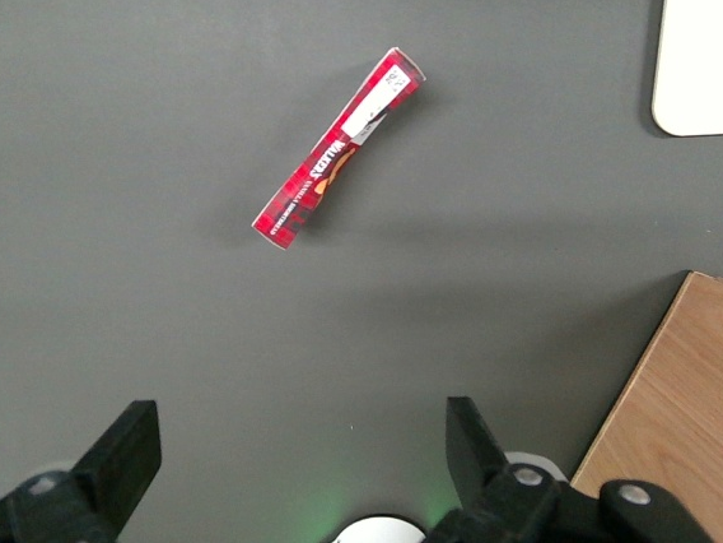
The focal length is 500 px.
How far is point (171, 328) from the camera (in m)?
0.630
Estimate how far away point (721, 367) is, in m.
0.493
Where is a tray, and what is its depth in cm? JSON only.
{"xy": [696, 33], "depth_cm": 50.2}
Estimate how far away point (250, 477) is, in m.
0.689
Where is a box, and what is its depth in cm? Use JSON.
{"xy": [337, 151], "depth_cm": 45.1}
